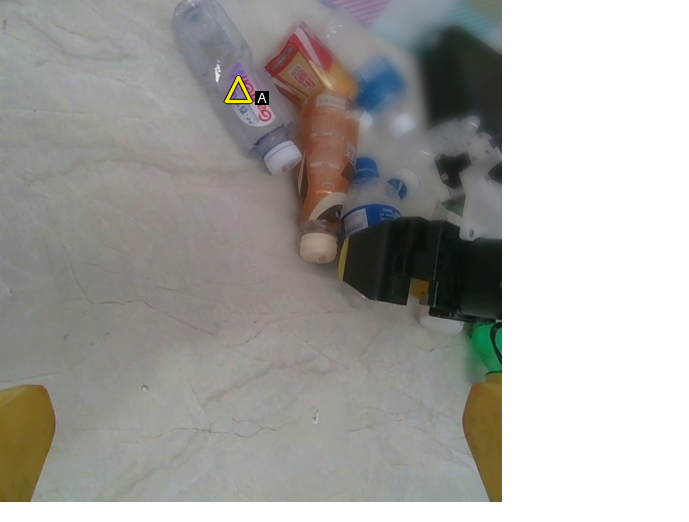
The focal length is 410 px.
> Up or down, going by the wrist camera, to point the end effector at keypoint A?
Up
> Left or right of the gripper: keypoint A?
Left
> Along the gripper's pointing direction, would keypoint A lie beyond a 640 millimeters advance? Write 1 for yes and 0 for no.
0
